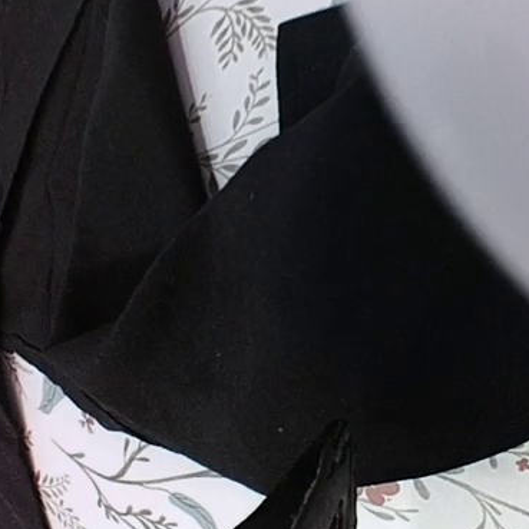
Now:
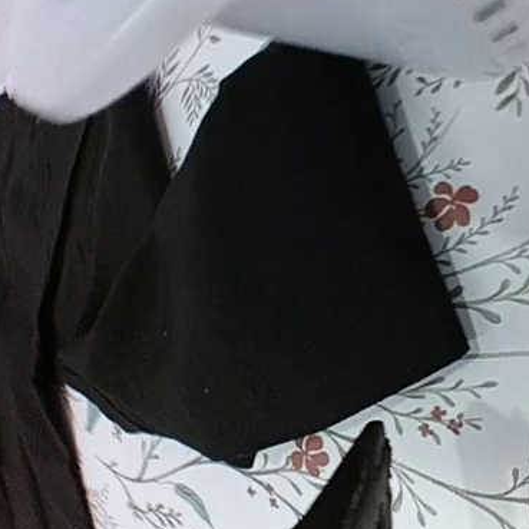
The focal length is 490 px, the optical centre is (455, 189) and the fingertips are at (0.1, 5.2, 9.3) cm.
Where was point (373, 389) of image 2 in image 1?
[489, 445]
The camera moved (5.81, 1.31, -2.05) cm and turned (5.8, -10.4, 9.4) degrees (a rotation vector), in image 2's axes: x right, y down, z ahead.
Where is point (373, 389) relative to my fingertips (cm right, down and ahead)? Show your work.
Match in image 1: (489, 445)
Lens distortion: large, but it has little effect on this depth
With the camera's turn undone = (489, 445) rotated by (-5.8, 10.4, -9.4) degrees = (636, 506)
Parallax in x = 636 - 373 = 263 px
Pixels from centre = 636 - 455 = 181 px
Depth = (focal length × move right - pixels from centre × move ahead) / parallax = (490 × 5.81 - 181 × (-2.05)) / 263 = (2846.9 - (-371.05)) / 263 = 3217.95 / 263 = 12.2 cm
Right of the camera ≈ -2.2 cm
Down from the camera ≈ 5.3 cm
From the fingertips = (right, down, depth) - fingertips = (-2.2, 5.3, 12.2) - (0.1, 5.2, 9.3) = (-2.3, 0.1, 2.9) cm
Between the fingers? no
